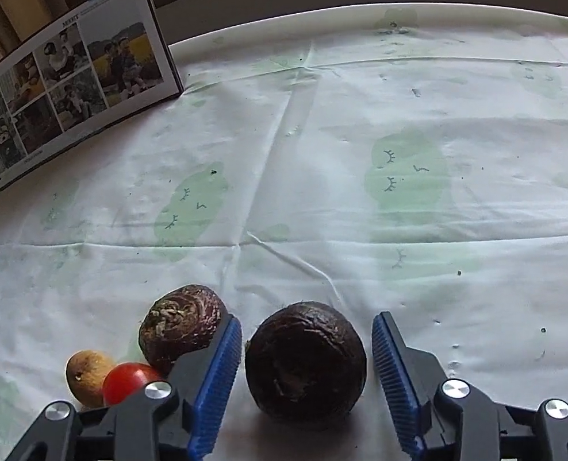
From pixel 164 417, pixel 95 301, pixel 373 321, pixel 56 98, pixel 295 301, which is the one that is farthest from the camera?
pixel 56 98

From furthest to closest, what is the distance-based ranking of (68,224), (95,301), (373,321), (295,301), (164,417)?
1. (68,224)
2. (95,301)
3. (295,301)
4. (373,321)
5. (164,417)

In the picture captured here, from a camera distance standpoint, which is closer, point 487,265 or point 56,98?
point 487,265

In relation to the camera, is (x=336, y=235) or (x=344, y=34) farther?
(x=344, y=34)

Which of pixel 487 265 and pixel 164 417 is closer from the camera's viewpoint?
pixel 164 417

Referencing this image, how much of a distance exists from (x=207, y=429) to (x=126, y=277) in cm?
12.8

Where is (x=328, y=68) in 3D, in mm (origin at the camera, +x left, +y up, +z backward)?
(-36, 135, -271)

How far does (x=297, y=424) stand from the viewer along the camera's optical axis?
10.0cm

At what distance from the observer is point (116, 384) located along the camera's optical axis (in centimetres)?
11.1

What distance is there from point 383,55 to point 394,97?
0.07 m

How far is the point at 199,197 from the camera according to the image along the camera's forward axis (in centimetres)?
20.5

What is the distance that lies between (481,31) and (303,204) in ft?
0.90

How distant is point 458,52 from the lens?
246mm

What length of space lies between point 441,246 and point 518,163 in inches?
2.90

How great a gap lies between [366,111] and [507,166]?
9.8 centimetres

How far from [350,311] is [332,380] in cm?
4.0

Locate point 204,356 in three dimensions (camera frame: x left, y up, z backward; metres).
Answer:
(0.023, -0.036, -0.095)

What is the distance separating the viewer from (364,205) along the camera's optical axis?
166 millimetres

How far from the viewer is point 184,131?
0.27 meters

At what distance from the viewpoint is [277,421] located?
0.340ft

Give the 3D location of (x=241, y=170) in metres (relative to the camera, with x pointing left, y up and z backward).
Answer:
(0.026, 0.036, -0.210)

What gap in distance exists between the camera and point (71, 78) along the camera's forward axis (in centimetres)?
30.3

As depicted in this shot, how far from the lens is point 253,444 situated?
10.9cm
